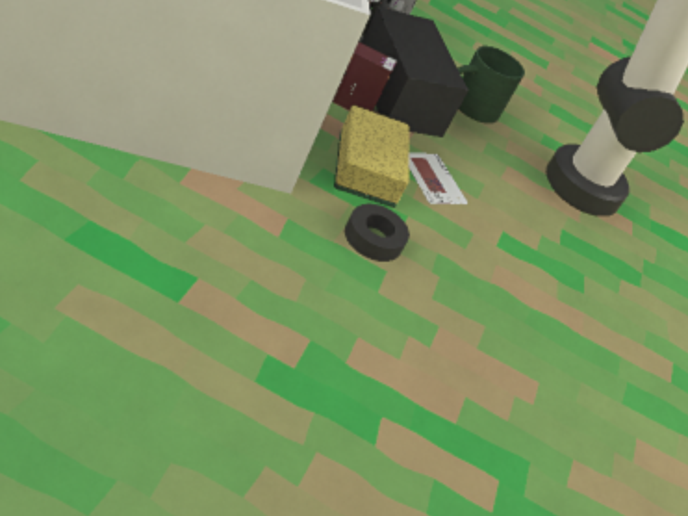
How far into the scene is the mug at (490, 84), counting from the camera? (in centimeters)
roughly 111.3cm
How far into the scene is the sponge at (373, 156), counting from the camera? (in centimeters)
roughly 93.8cm
How far into the scene is the card at (434, 179), counting from the camera? (in centimeters)
roughly 102.0cm
How far into the scene is pixel (114, 140), counting from the camera? (in centimeters)
roughly 85.8cm
How far into the scene is pixel (566, 162), counting from the camera? (in centimeters)
roughly 108.9cm
